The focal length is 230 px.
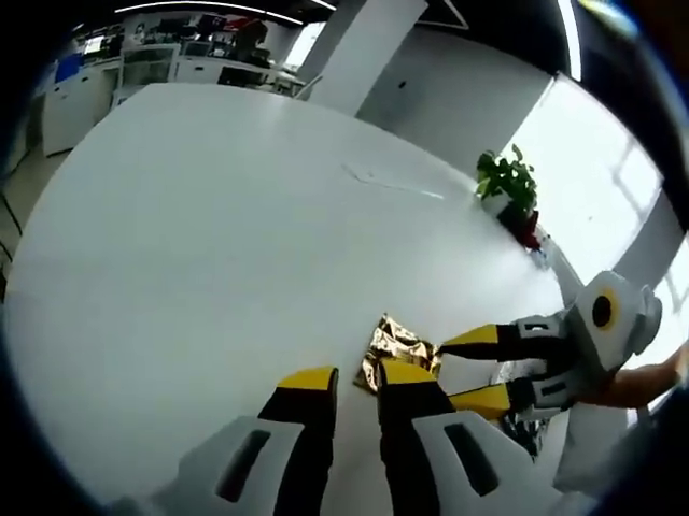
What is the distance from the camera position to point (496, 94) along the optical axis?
1696mm

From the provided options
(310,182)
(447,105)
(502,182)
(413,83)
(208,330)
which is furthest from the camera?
(413,83)

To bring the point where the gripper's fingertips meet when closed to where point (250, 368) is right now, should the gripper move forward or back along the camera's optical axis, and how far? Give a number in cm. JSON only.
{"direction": "back", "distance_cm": 2.1}

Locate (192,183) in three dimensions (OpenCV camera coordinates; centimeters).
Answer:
(-14.8, -7.0, 16.9)

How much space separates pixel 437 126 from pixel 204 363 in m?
3.043

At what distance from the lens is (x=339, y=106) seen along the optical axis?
233.1cm

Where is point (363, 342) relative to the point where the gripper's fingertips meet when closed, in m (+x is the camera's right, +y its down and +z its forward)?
(0.012, 0.008, 0.025)

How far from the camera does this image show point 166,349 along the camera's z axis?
3.26 inches

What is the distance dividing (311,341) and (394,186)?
0.342m

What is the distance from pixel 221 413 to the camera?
0.257 feet

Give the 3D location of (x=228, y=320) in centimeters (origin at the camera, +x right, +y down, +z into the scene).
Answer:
(-7.0, 3.6, 11.5)

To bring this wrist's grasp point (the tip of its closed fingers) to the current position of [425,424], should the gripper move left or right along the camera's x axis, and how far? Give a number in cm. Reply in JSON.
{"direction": "right", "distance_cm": 2.5}

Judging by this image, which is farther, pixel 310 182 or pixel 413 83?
pixel 413 83

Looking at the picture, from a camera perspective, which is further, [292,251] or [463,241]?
[463,241]

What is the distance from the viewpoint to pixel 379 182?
0.378m

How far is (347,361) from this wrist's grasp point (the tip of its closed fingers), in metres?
0.018

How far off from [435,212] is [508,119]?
99.21 inches

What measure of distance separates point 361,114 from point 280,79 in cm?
173.2

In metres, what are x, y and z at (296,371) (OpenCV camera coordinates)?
(-0.030, 0.064, 0.115)

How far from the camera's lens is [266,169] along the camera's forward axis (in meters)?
0.242

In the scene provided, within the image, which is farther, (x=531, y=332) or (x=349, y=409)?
(x=531, y=332)

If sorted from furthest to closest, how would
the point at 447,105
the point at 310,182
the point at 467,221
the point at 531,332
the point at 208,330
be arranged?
the point at 447,105, the point at 467,221, the point at 310,182, the point at 531,332, the point at 208,330

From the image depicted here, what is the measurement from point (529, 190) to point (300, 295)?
106.6 cm

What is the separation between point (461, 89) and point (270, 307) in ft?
10.242

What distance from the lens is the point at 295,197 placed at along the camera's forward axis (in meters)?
0.229

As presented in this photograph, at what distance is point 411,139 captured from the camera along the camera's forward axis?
2626 millimetres

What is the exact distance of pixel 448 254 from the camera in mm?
315
